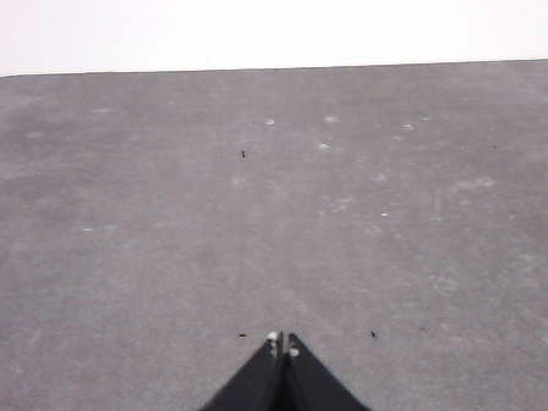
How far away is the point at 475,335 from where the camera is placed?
0.987 ft

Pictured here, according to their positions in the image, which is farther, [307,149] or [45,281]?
[307,149]

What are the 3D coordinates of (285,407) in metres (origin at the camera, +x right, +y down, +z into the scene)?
(0.002, 0.042, 0.111)

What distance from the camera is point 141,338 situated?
0.302m

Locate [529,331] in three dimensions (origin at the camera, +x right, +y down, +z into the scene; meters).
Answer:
(0.142, 0.070, 0.303)

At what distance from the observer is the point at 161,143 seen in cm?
54.1

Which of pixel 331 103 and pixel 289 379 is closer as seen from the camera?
pixel 289 379

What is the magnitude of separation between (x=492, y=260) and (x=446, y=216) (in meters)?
0.060

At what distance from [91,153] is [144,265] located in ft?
0.656

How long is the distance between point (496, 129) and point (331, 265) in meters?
0.296

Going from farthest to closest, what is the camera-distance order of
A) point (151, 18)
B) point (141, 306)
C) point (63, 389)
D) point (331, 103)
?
point (151, 18) → point (331, 103) → point (141, 306) → point (63, 389)

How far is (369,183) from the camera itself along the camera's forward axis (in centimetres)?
46.3

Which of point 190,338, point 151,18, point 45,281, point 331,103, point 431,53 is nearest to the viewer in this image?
point 190,338

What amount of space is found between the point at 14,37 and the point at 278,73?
33.0cm

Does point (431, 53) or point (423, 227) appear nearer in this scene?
point (423, 227)

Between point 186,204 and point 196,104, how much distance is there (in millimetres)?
239

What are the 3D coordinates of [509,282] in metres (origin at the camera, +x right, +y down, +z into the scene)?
(0.147, 0.048, 0.342)

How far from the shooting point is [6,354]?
11.54 inches

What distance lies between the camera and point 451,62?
0.777 metres

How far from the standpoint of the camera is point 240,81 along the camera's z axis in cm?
71.7

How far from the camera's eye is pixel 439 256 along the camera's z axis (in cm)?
36.7

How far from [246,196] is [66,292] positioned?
0.161 m

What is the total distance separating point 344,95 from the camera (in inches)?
26.06
